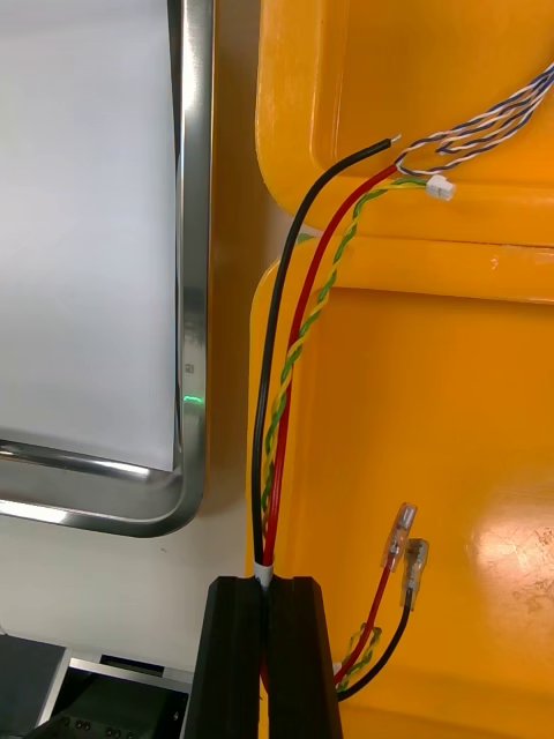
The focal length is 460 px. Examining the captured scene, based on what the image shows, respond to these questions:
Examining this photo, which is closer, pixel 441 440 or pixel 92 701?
pixel 441 440

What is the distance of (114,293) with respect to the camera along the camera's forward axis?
0.214 m

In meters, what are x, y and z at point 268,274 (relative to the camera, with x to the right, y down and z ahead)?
(0.000, -0.028, 0.137)

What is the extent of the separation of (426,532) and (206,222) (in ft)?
0.611

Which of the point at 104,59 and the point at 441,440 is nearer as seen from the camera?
the point at 104,59

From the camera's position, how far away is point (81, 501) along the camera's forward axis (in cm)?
23.0

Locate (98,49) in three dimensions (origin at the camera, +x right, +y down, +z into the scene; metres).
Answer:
(-0.066, -0.126, 0.177)

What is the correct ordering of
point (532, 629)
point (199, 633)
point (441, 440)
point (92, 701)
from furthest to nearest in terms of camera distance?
1. point (92, 701)
2. point (199, 633)
3. point (532, 629)
4. point (441, 440)

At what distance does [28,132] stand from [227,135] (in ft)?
0.286

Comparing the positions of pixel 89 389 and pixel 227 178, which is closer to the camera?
pixel 227 178

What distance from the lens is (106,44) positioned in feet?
0.577

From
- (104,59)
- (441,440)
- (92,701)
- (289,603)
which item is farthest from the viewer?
(92,701)

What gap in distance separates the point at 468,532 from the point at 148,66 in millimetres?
257

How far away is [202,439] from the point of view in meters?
0.202

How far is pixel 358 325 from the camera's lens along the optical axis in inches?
8.06

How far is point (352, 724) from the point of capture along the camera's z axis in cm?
27.7

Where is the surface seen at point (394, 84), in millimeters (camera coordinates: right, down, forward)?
(48, -107, 170)

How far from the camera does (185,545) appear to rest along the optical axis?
26.5cm

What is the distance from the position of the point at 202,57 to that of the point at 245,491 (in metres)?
0.195

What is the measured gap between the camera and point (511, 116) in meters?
0.164

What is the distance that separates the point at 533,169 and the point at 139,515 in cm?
22.8

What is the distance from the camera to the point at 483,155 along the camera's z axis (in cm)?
17.4

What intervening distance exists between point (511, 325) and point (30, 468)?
25.0 centimetres
